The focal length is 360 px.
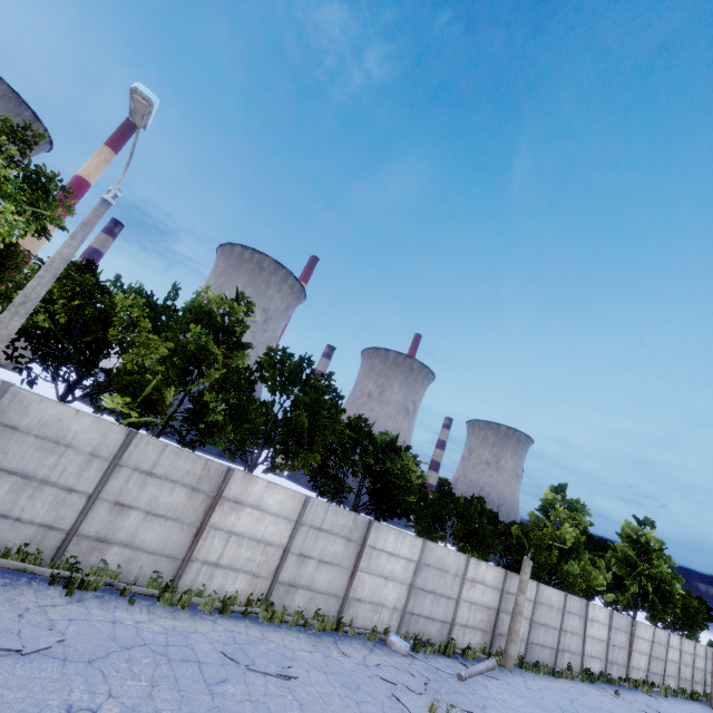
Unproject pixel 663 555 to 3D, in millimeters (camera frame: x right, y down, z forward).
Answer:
(26111, 16917, 30328)

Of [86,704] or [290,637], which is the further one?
[290,637]

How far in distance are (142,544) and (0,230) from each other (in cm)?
1068

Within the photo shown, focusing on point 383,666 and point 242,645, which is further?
point 383,666

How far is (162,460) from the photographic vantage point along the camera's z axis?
10367mm

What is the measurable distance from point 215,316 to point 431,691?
1496 centimetres

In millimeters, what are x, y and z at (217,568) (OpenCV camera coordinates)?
(-4286, 6558, 11016)

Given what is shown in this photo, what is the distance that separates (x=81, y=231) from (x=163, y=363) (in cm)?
657

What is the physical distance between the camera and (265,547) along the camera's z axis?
1183cm

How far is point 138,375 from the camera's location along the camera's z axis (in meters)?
11.9

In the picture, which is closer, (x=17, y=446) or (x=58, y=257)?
(x=58, y=257)

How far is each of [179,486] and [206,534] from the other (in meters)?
1.76

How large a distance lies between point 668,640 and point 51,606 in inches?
1506

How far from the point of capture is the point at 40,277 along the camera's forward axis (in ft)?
26.2

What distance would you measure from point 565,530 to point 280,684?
2340 centimetres

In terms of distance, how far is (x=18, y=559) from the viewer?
848cm

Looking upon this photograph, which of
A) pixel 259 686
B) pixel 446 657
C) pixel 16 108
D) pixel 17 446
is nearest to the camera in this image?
pixel 259 686

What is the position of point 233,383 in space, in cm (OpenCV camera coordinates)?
(-527, 117, 1527)

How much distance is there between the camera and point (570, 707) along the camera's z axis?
14438 millimetres

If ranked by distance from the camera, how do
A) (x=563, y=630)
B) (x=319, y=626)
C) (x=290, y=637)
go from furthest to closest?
(x=563, y=630)
(x=319, y=626)
(x=290, y=637)

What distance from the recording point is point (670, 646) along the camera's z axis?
26688mm

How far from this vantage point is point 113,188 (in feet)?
29.1

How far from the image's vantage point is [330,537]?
13.1 m
